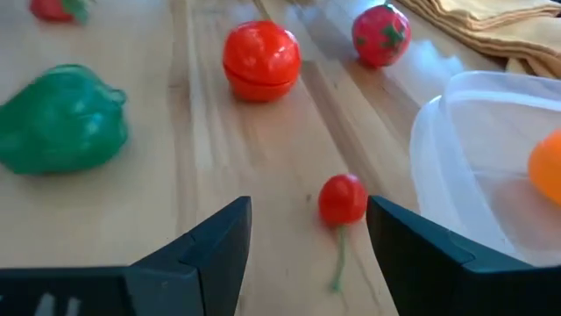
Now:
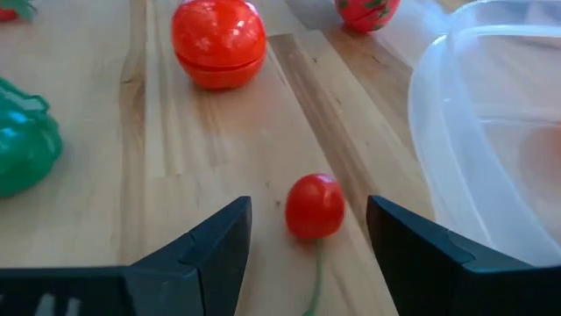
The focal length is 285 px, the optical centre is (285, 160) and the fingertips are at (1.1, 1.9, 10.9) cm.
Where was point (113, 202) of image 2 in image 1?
[170, 185]
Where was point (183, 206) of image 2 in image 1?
[230, 192]
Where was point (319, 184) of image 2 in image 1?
[348, 182]
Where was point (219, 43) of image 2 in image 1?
[262, 63]
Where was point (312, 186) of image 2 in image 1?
[342, 183]
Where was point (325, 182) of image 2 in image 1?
[353, 180]
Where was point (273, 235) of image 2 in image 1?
[303, 221]
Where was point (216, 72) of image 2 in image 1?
[257, 86]
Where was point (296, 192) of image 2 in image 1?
[328, 187]
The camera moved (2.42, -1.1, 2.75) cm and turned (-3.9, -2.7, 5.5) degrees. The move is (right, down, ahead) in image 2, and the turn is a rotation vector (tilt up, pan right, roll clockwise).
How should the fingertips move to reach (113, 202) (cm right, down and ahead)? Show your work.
Same point in image 1: (170, 185)
Lens distortion: small
Corrected for the turn = (170, 185) rotated by (3.9, 2.7, -5.5) degrees = (188, 175)
Parallax in x = 188 − 113 = 75 px
Pixels from centre = 188 − 285 = -97 px
Depth = (focal length × move right − pixels from centre × move ahead) / parallax = (285 × 2.42 − (-97) × 2.75) / 75 = (689.7 − (-266.75)) / 75 = 956.45 / 75 = 12.8 cm
Right of the camera = (x − centre x) × depth / focal length = (113 − 285) × 12.8 / 285 = -7.7 cm
Down from the camera = (y − centre y) × depth / focal length = (202 − 160) × 12.8 / 285 = 1.9 cm
From the fingertips = (right, down, depth) − fingertips = (-7.7, 1.9, 12.8) − (1.1, 1.9, 10.9) = (-8.8, 0.0, 1.9) cm
Is that point where the fingertips would close? no
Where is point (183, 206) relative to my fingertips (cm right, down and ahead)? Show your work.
Same point in image 1: (230, 192)
Lens distortion: small
Corrected for the turn = (230, 192) rotated by (3.9, 2.7, -5.5) degrees = (246, 177)
Parallax in x = 246 − 183 = 63 px
Pixels from centre = 246 − 285 = -39 px
Depth = (focal length × move right − pixels from centre × move ahead) / parallax = (285 × 2.42 − (-39) × 2.75) / 63 = (689.7 − (-107.25)) / 63 = 796.95 / 63 = 12.7 cm
Right of the camera = (x − centre x) × depth / focal length = (183 − 285) × 12.7 / 285 = -4.5 cm
Down from the camera = (y − centre y) × depth / focal length = (206 − 160) × 12.7 / 285 = 2.0 cm
From the fingertips = (right, down, depth) − fingertips = (-4.5, 2.0, 12.7) − (1.1, 1.9, 10.9) = (-5.6, 0.1, 1.8) cm
Is that point where the fingertips would close? no
